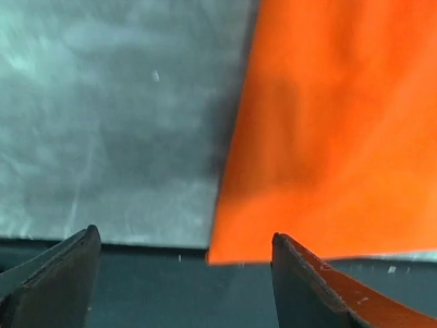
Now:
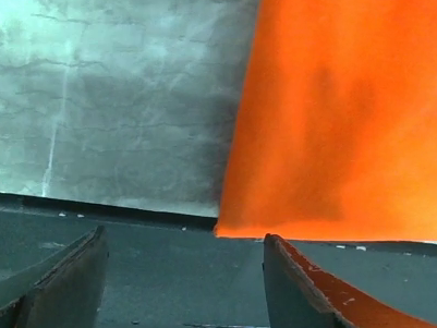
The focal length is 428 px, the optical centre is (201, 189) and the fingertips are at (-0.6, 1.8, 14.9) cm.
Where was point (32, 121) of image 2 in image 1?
[61, 179]
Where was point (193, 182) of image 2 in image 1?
[188, 220]
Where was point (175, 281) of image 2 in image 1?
[171, 303]
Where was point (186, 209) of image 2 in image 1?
[182, 242]
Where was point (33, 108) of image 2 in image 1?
[63, 169]
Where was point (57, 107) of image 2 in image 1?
[82, 167]
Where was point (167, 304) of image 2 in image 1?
[164, 325]
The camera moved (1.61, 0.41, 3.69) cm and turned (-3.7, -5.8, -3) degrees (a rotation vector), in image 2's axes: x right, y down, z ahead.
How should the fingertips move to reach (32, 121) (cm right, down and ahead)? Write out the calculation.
Same point in image 1: (61, 179)
Lens distortion: small
With the camera's turn undone = (61, 179) rotated by (3.7, 5.8, 3) degrees = (109, 146)
Disparity in x = 109 - 32 = 77 px
Pixels from centre = 109 - 201 = -92 px
Depth = (focal length * move right - pixels from centre * move ahead) / disparity = (428 * 1.61 - (-92) * 3.69) / 77 = (689.08 - (-339.48)) / 77 = 1028.56 / 77 = 13.4 cm
Right of the camera = (x - centre x) * depth / focal length = (32 - 201) * 13.4 / 428 = -5.3 cm
Down from the camera = (y - centre y) * depth / focal length = (121 - 189) * 13.4 / 428 = -2.1 cm
Offset = (right, down, depth) - fingertips = (-5.3, -2.1, 13.4) - (-0.6, 1.8, 14.9) = (-4.7, -3.9, -1.5) cm
Would the fingertips close on that exact spot? no
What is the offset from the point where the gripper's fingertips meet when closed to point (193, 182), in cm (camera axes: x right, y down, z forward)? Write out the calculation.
Same point in image 1: (188, 220)
Lens distortion: small
With the camera's turn undone = (188, 220) rotated by (3.7, 5.8, 3) degrees = (230, 193)
Disparity in x = 230 - 193 = 37 px
Pixels from centre = 230 - 201 = 29 px
Depth = (focal length * move right - pixels from centre * move ahead) / disparity = (428 * 1.61 - 29 * 3.69) / 37 = (689.08 - 107.01) / 37 = 582.07 / 37 = 15.7 cm
Right of the camera = (x - centre x) * depth / focal length = (193 - 201) * 15.7 / 428 = -0.3 cm
Down from the camera = (y - centre y) * depth / focal length = (182 - 189) * 15.7 / 428 = -0.3 cm
Offset = (right, down, depth) - fingertips = (-0.3, -0.3, 15.7) - (-0.6, 1.8, 14.9) = (0.3, -2.1, 0.8) cm
Would the fingertips close on that exact spot? no
